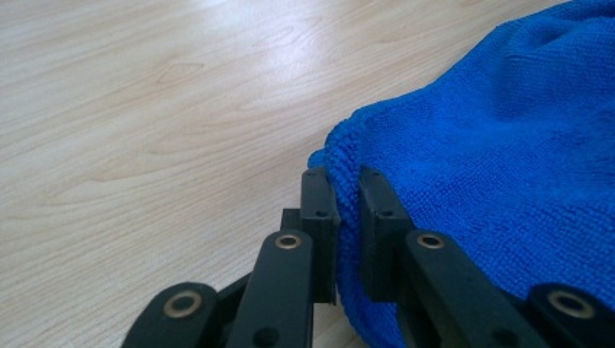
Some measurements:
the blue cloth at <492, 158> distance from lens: 14.6 centimetres
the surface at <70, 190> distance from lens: 15.4 centimetres
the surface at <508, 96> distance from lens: 17.1 centimetres
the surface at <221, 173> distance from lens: 16.2 centimetres
